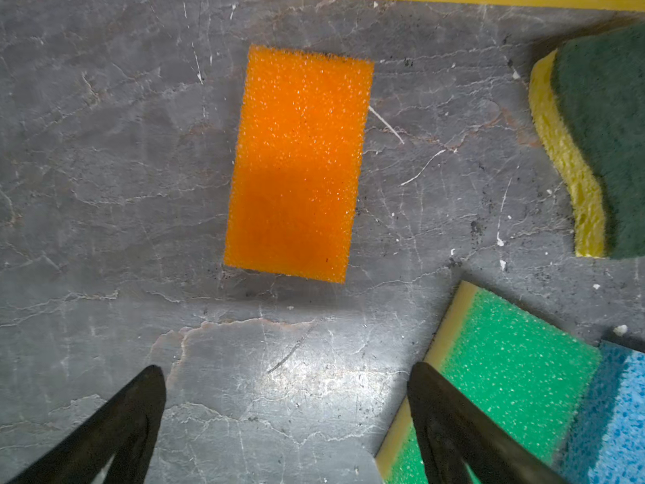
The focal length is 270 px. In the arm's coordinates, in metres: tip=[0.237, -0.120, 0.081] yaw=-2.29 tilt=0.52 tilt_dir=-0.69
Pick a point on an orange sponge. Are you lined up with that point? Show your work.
Orange sponge: pixel (298, 162)
Spot straight below the gripper: (288, 327)
Gap right in the image ~ 0.006 m
Gap up in the image ~ 0.089 m
Image right, in the arm's axes = (cos(yaw), sin(yaw)) = (cos(-2.29), sin(-2.29)) = (-0.659, -0.752)
Image up, in the arm's axes = (-sin(yaw), cos(yaw)) = (0.752, -0.659)
Move = gap right * image right + gap up * image up = 0.006 * (-0.659, -0.752) + 0.089 * (0.752, -0.659) = (0.063, -0.063) m
Goal = tip + move = (0.237, -0.120) + (0.063, -0.063) = (0.300, -0.183) m
Distance to move = sqrt(0.063**2 + (-0.063)**2) = 0.089 m
Lined up (within 0.02 m)? 0.089 >= 0.02, so no
